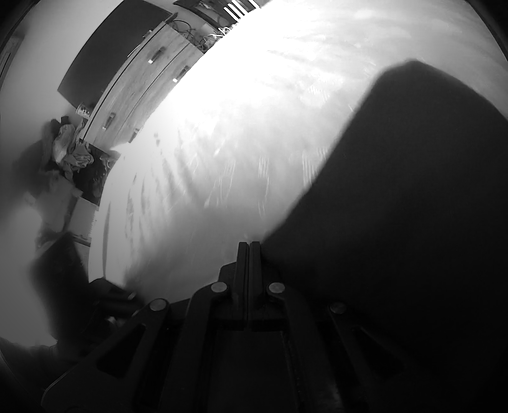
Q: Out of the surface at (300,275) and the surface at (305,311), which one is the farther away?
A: The surface at (300,275).
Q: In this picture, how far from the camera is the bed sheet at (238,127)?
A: 17.9 centimetres.
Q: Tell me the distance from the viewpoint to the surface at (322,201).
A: 10.4 centimetres.
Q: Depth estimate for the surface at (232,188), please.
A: 15.4 centimetres.
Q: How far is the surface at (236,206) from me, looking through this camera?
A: 14.4 centimetres.
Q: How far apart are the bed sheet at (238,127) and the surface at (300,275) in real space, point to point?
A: 14.3 centimetres.
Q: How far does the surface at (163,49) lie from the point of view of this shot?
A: 66.8 centimetres.
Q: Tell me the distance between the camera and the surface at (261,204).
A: 13.0 centimetres.
